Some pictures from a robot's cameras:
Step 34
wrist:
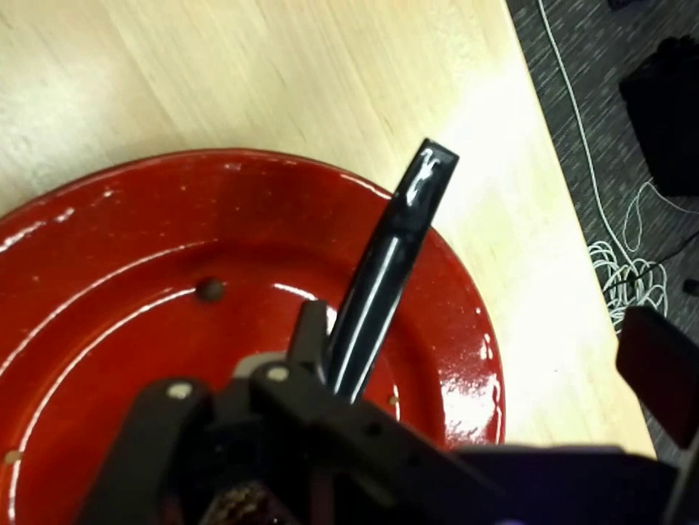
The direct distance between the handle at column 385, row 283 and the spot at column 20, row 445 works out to 142 millimetres.
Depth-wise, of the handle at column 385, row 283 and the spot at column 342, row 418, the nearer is the spot at column 342, row 418.
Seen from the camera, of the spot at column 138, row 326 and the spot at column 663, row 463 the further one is the spot at column 138, row 326.
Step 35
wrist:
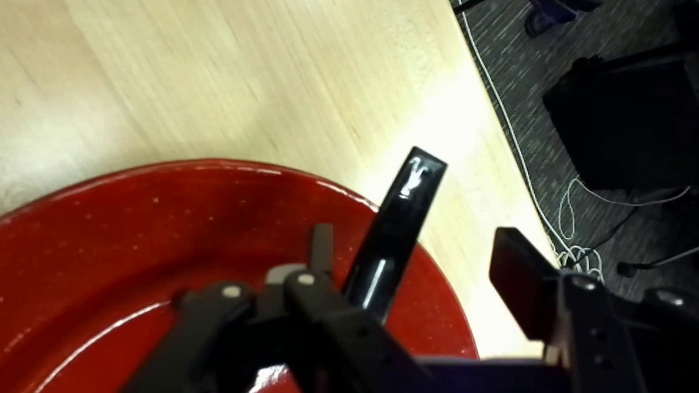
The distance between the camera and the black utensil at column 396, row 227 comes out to 143 millimetres.
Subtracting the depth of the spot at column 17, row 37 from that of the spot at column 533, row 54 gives 1672 millimetres.
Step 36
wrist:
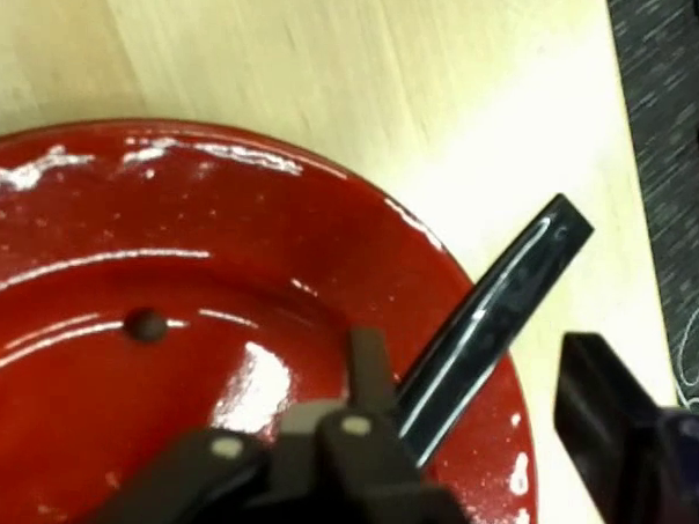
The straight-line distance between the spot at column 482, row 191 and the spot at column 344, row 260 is 73 millimetres.
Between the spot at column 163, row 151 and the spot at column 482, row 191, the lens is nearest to the spot at column 163, row 151.
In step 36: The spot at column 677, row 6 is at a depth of 1840 millimetres.
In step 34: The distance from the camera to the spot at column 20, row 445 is 191 millimetres.
